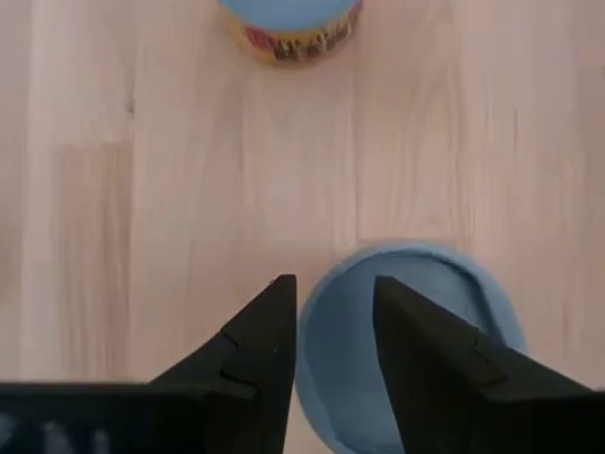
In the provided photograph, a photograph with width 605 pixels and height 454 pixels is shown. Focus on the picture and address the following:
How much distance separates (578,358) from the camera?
178 millimetres

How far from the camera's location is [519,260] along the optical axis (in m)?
0.180

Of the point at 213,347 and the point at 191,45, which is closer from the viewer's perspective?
the point at 213,347

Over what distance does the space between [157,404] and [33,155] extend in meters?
0.192

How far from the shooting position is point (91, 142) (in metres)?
0.187

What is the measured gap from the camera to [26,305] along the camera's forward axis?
0.599ft

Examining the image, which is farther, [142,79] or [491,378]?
[142,79]

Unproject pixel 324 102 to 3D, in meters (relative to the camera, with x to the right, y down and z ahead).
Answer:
(0.009, -0.053, 0.186)

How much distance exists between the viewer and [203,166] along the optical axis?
0.185 metres

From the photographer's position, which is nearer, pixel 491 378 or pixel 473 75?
pixel 491 378

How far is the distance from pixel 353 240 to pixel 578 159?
99mm

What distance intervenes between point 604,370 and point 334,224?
12.2 centimetres

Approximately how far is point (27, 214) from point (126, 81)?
7.1 cm

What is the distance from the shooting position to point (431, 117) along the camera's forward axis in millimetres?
185

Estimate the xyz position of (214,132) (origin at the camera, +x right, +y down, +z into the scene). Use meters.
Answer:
(-0.037, -0.040, 0.186)

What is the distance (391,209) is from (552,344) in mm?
84

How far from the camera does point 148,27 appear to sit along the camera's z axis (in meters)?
0.190

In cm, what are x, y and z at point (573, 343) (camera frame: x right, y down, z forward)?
(10.9, 4.7, 17.8)

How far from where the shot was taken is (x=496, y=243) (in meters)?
0.181

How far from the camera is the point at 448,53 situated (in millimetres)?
187

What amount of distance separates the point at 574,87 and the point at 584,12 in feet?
0.109
